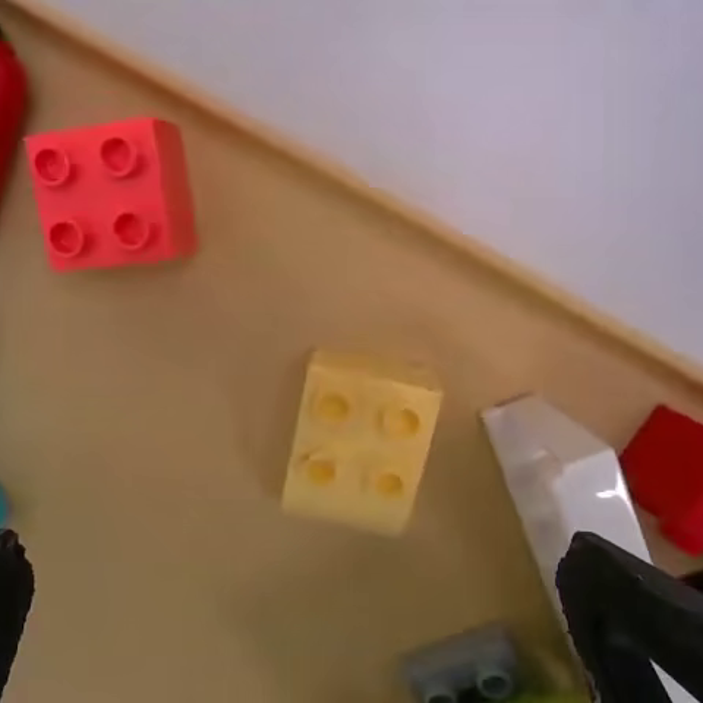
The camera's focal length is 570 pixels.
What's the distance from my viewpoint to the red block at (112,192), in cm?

Roughly 13 centimeters

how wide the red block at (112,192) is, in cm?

Roughly 4 centimeters

